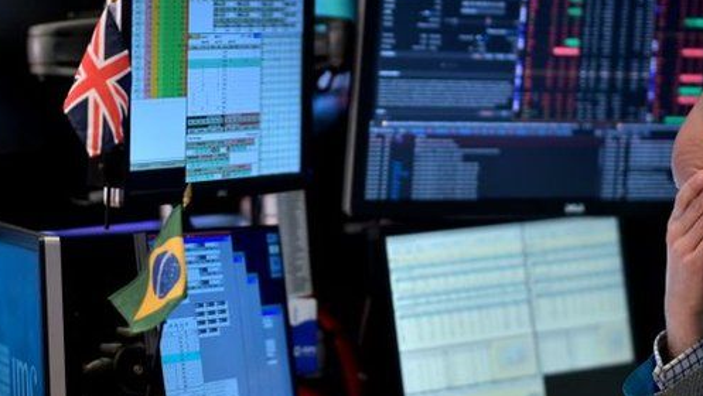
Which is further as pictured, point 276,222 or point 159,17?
point 276,222

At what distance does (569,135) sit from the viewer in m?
3.41

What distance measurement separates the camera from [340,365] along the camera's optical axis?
331 centimetres

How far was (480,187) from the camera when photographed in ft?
11.0

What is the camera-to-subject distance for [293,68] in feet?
9.69

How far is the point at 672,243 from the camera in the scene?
2.80 m

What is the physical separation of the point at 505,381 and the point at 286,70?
812mm

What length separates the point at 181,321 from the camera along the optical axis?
264cm

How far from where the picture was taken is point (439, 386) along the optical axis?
3279mm

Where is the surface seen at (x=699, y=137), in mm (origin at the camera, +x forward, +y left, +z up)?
(2619, -506, 88)

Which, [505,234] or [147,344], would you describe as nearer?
[147,344]

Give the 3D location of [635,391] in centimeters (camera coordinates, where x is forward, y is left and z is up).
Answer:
(283, -45, -30)

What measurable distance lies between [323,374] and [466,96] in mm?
582

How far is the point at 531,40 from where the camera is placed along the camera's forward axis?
132 inches

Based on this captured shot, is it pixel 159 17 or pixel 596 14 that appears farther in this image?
pixel 596 14

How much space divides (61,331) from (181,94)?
40 centimetres

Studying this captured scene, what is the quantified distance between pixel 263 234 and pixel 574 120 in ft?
2.75

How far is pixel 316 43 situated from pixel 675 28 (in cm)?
72

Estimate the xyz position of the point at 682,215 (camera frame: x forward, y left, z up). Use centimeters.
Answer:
(272, -50, -3)

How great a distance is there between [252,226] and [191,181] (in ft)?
0.44

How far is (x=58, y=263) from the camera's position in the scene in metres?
2.56
